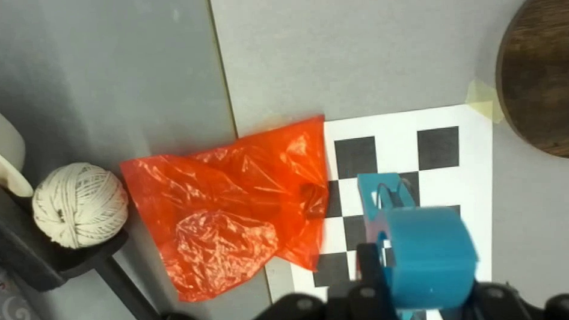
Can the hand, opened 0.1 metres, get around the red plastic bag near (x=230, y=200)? no
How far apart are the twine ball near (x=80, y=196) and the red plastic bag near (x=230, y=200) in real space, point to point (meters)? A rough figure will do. 0.13
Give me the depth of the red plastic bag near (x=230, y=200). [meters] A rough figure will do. 0.43
